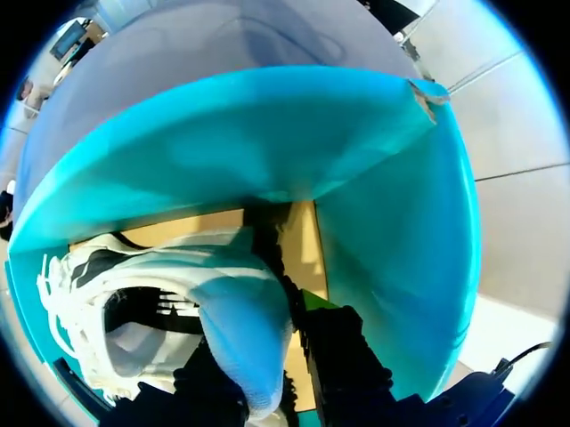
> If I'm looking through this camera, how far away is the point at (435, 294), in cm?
4cm
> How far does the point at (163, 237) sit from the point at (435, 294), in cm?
19cm
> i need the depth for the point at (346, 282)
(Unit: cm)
11cm
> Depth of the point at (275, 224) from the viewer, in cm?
16cm
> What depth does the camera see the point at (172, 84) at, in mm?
157mm
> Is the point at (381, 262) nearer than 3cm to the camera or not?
no
